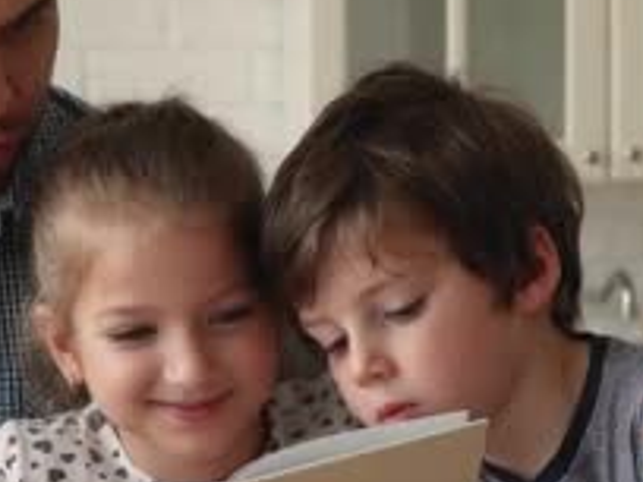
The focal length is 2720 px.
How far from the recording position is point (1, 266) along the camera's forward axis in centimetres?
239

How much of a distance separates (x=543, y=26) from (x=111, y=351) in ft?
6.58

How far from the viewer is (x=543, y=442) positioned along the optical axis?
1.95 meters

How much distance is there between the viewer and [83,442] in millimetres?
2146

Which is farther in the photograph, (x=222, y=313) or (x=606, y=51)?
(x=606, y=51)

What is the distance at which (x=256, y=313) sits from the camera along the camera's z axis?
2056 mm

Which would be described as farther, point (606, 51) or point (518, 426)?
point (606, 51)

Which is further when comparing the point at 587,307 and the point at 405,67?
the point at 587,307

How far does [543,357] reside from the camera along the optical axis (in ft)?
6.45

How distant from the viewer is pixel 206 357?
203cm

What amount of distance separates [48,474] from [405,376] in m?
0.34

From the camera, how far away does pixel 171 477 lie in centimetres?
211

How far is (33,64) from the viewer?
221cm

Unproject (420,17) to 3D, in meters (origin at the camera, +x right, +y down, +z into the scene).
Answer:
(0.14, -0.32, 3.94)

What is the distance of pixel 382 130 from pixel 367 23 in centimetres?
198

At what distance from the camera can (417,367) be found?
1.93 metres

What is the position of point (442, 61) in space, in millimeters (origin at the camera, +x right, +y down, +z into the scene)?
(175, -260, 3952)

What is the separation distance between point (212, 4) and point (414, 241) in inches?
93.6

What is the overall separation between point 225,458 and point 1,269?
0.39 metres

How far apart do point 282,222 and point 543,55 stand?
6.70 ft

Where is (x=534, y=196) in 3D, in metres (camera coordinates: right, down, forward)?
(0.15, -0.03, 1.98)
